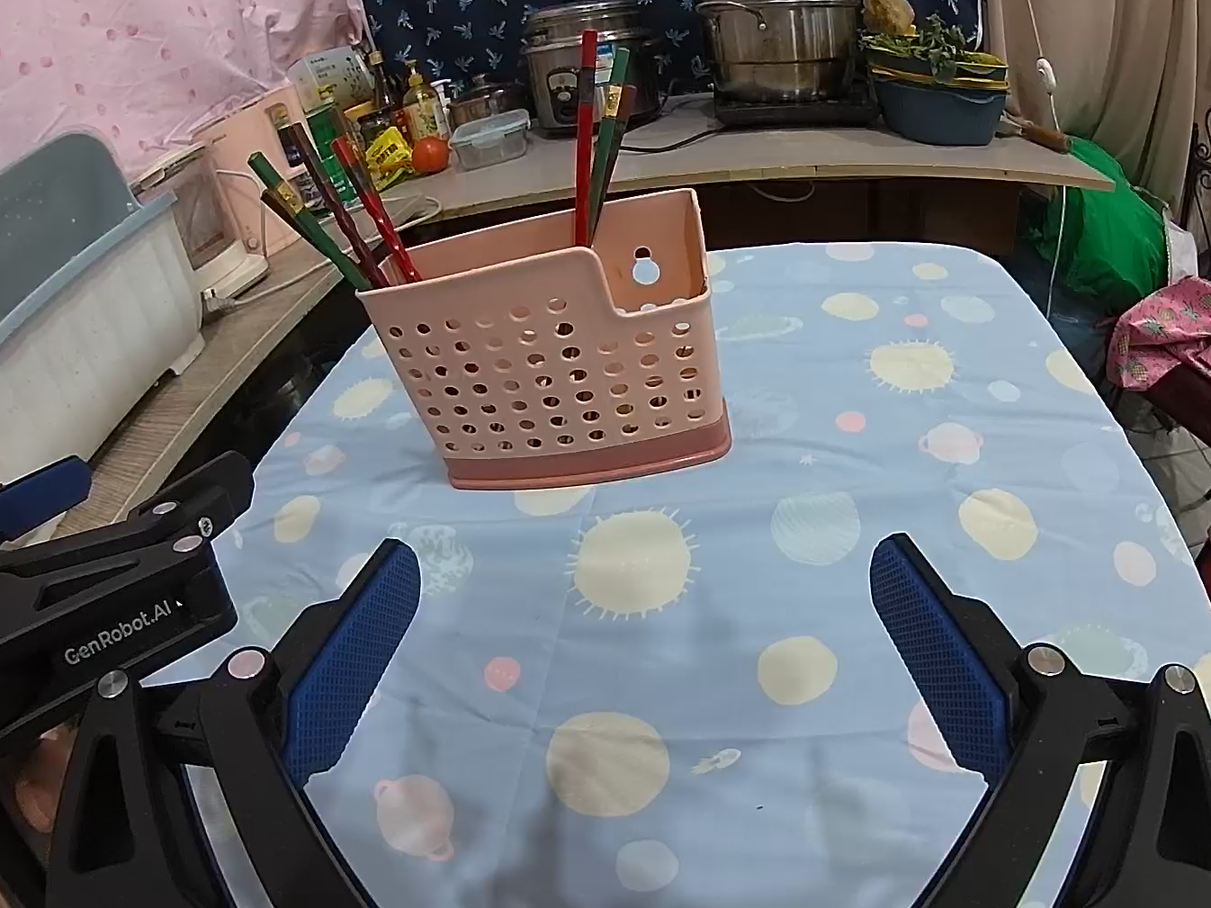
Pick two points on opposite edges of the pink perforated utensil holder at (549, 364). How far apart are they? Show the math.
Physical size ≈ 15.9 cm
Edge pixels: (522, 220), (575, 483)
Size in pixels = √((575 - 522)² + (483 - 220)²) = 268 px
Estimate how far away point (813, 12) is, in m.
0.705
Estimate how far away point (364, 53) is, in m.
1.110
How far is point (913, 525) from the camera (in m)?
0.262
